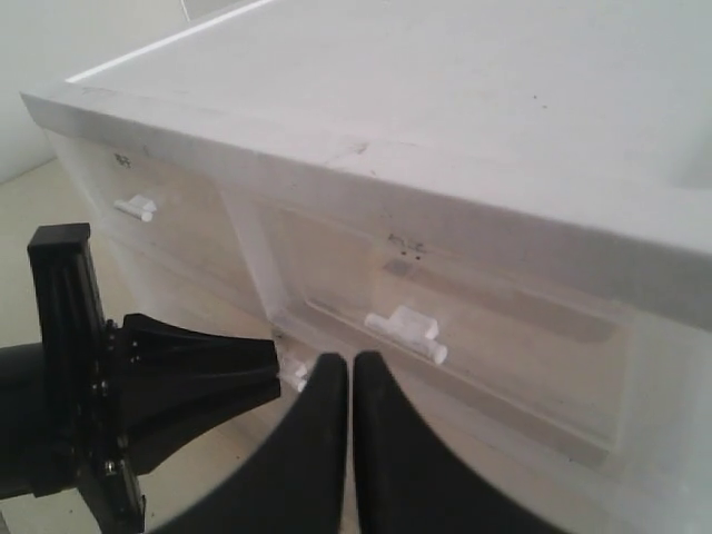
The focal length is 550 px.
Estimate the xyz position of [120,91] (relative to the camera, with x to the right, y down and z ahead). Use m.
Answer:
(-0.112, -0.073, 0.264)

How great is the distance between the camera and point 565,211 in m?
0.12

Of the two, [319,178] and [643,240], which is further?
[319,178]

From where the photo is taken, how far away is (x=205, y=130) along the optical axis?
204mm

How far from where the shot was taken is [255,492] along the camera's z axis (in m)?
0.07

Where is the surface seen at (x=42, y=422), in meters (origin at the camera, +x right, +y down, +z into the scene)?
(-0.114, 0.065, 0.203)

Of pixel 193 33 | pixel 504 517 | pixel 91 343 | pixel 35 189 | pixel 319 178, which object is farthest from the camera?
pixel 35 189

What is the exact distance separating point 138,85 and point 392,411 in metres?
0.26

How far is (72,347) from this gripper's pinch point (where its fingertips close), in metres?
0.13

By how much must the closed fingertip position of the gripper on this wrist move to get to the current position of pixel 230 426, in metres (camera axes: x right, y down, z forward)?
(-0.086, 0.095, 0.264)

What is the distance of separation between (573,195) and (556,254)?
0.56 inches

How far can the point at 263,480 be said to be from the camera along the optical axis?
0.228 feet

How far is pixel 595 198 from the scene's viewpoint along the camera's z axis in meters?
0.12

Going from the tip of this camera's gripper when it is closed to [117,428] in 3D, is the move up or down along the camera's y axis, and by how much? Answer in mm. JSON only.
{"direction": "down", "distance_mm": 40}

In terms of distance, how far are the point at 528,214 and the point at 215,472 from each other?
0.30m

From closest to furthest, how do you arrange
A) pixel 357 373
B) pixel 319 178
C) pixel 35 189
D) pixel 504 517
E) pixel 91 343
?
pixel 504 517 < pixel 357 373 < pixel 319 178 < pixel 91 343 < pixel 35 189

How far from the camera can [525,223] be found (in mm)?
131

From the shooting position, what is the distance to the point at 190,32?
35.2cm

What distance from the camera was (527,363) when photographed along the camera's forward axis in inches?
6.80

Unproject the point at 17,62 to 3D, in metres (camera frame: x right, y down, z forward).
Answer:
(-0.495, -0.267, 0.812)

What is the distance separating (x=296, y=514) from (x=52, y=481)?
0.19 m

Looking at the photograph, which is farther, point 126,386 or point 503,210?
point 126,386

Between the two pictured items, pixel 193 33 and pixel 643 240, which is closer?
pixel 643 240

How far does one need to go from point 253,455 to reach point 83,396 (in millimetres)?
161

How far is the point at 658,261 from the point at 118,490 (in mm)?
206

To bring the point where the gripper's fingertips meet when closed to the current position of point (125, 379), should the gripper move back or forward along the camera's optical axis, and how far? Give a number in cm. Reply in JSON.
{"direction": "forward", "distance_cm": 9.9}

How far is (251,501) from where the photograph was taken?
2.54 inches
